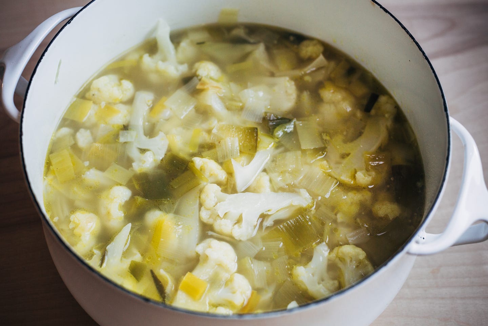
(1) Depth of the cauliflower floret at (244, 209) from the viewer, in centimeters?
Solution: 36.9 centimeters
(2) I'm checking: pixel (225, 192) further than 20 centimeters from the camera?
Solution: yes
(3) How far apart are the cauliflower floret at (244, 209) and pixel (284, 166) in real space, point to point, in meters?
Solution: 0.040 meters
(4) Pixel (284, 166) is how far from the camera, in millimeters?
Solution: 390 millimeters
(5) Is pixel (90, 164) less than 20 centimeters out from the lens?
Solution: no
